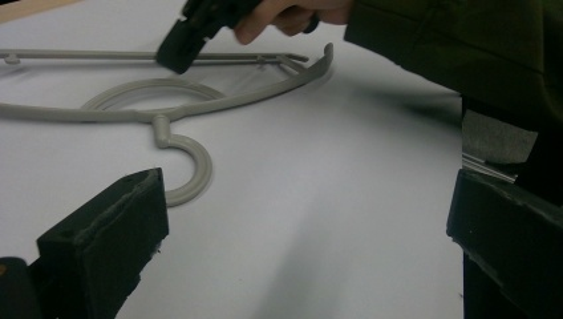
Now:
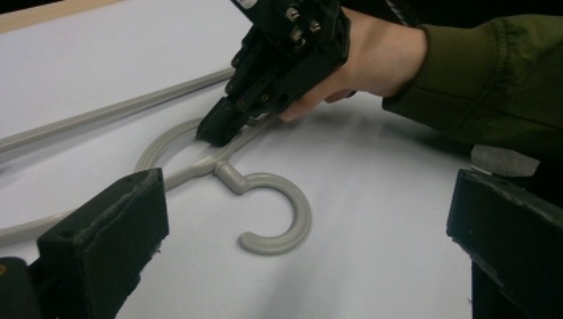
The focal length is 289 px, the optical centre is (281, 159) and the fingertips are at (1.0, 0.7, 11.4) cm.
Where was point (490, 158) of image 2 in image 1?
[481, 146]
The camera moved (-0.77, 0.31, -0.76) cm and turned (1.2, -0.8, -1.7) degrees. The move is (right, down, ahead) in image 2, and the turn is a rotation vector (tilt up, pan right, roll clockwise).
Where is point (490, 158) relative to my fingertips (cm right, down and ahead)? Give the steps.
Match in image 1: (481, 146)
Lens distortion: small
Without the rotation = (481, 146) rotated by (-1.2, 0.8, 1.7) degrees = (487, 158)
Shift in x = 487 - 490 = -3 px, too small to triangulate
Estimated depth ≈ 29.0 cm
Right of the camera ≈ 21.2 cm
Down from the camera ≈ -0.1 cm
From the fingertips = (right, down, depth) - fingertips = (21.2, -0.1, 29.0) - (1.0, 0.7, 11.4) = (20.2, -0.8, 17.6) cm
Is that point where the fingertips would close? no
